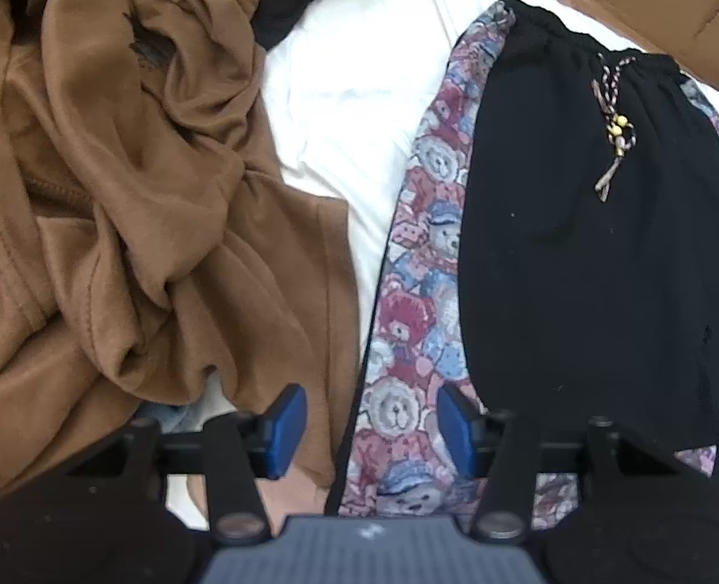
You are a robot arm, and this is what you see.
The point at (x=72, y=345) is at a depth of 0.146 meters.
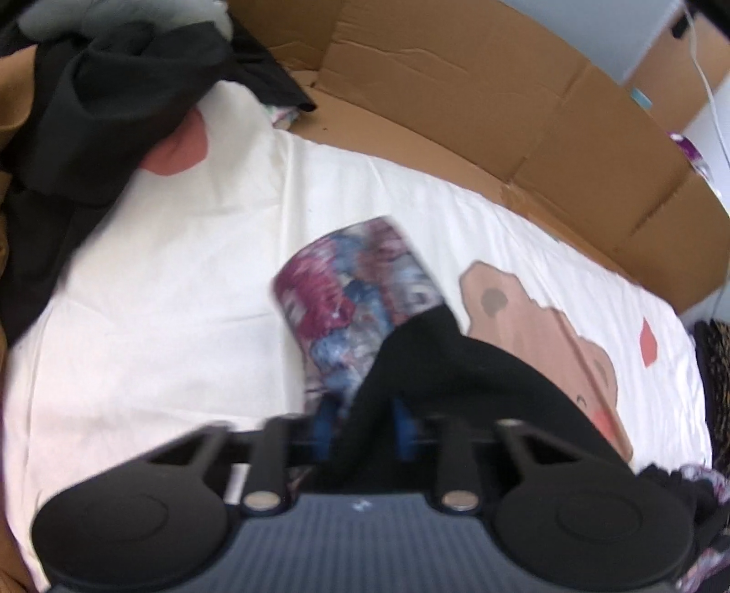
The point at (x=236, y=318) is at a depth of 0.179 meters.
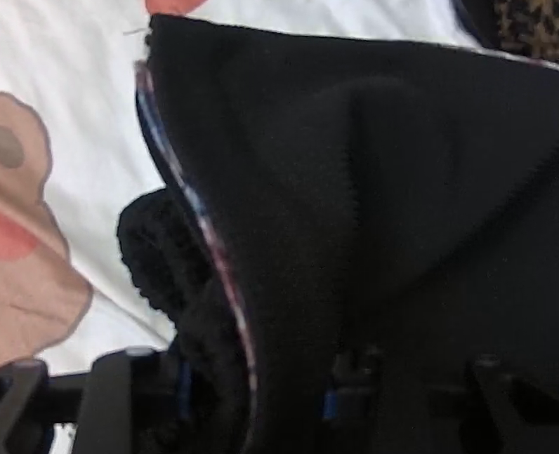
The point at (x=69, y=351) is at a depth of 0.267 meters.
